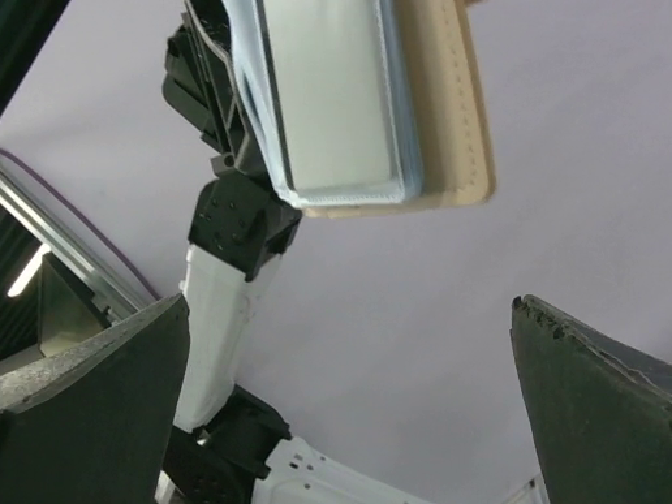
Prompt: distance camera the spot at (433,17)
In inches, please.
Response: 4.6 in.

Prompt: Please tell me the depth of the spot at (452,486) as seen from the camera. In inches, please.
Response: 31.9 in.

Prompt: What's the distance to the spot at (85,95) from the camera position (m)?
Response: 0.806 m.

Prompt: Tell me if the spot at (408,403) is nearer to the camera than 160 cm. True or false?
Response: True.

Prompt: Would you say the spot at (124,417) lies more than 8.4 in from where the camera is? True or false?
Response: False.

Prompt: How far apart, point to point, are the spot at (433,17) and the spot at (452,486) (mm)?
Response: 808 mm.

